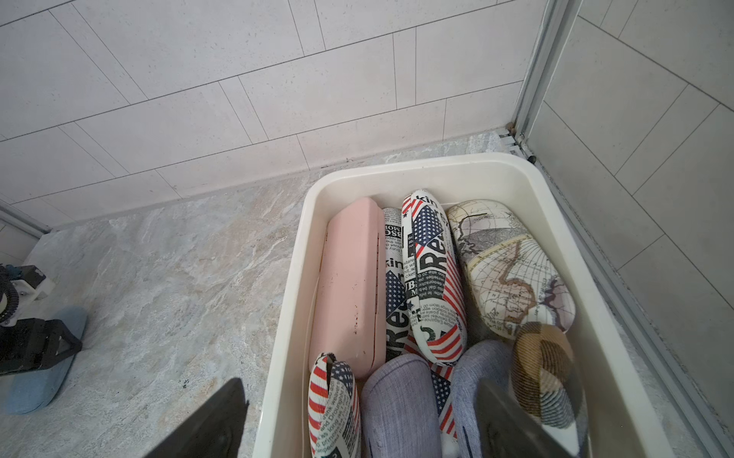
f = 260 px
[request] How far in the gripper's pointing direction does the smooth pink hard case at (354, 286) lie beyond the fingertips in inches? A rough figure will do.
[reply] 5 in
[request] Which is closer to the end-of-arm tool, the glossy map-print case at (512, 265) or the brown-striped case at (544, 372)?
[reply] the brown-striped case
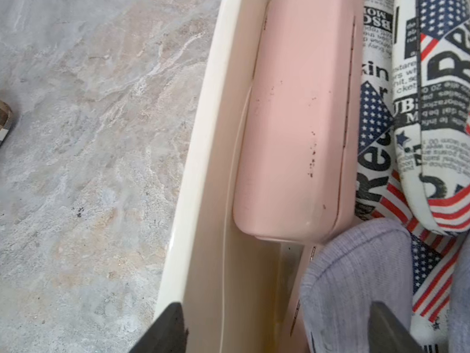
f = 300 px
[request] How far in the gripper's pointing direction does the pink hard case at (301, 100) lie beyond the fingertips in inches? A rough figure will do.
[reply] 4 in
